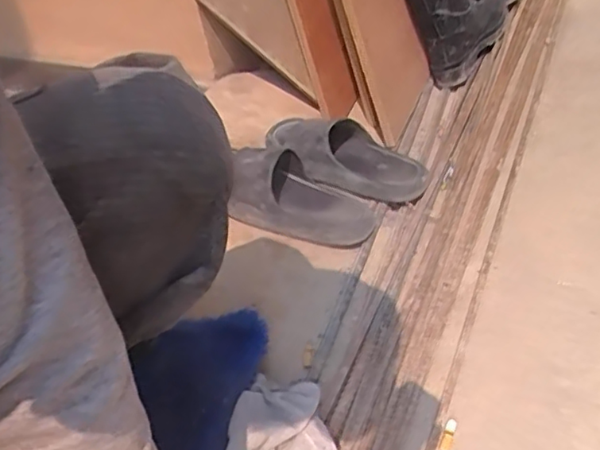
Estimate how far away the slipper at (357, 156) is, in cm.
88.7
